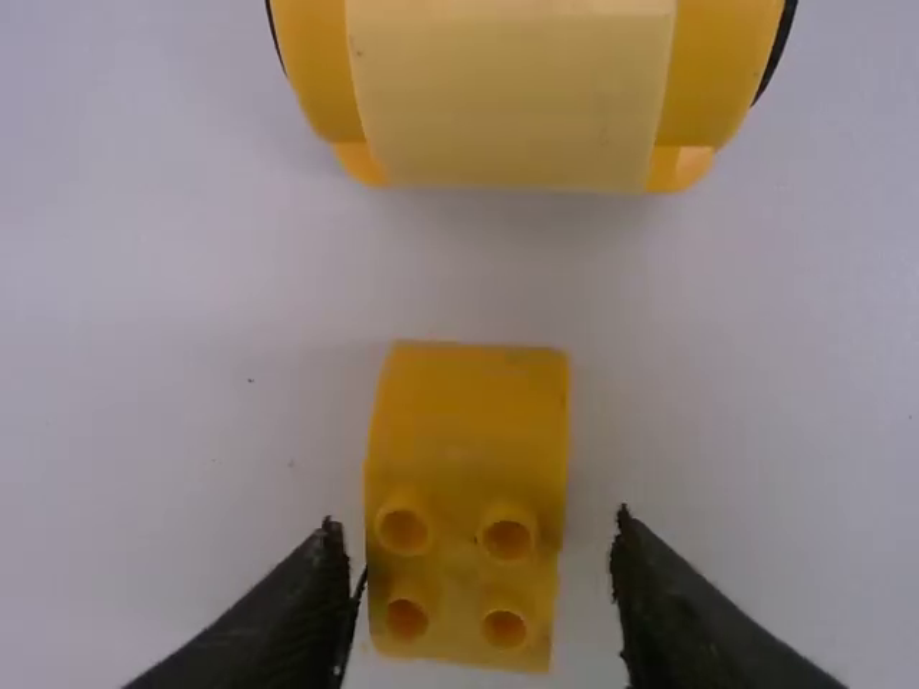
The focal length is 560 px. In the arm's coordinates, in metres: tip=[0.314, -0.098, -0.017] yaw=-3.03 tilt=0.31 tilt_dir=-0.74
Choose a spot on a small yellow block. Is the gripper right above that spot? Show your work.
Small yellow block: at (467, 495)
Where the gripper would land: (474, 553)
Gap right in the picture ≈ 0.002 m
Gap up in the picture ≈ 0.015 m
Picture right, in the arm's axes = (cos(yaw), sin(yaw)) = (cos(-3.03), sin(-3.03)) = (-0.994, -0.111)
Picture up, in the arm's axes = (-sin(yaw), cos(yaw)) = (0.111, -0.994)
Move = gap right × picture right + gap up × picture up = 0.002 × (-0.994, -0.111) + 0.015 × (0.111, -0.994) = (0.000, -0.015) m
Target = tip + move = (0.314, -0.098) + (0.000, -0.015) = (0.314, -0.113) m
Length of the move = √(0.000² + (-0.015)²) = 0.015 m
Lined up (within 0.02 m)? 0.015 < 0.02, so yes
